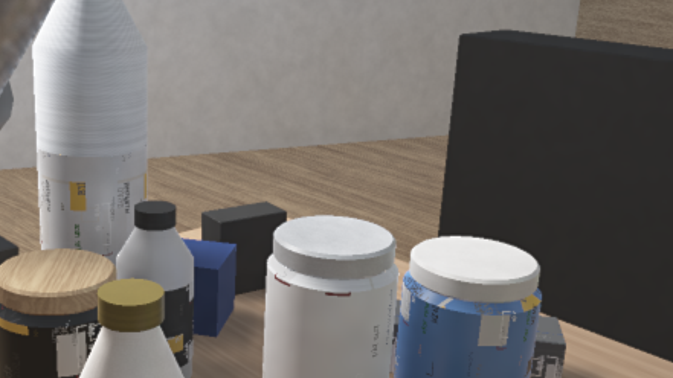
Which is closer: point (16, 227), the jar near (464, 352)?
The jar near (464, 352) sits closer.
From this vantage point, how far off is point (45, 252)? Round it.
Around 54 cm.
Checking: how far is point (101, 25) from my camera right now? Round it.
Roughly 62 cm from the viewpoint.
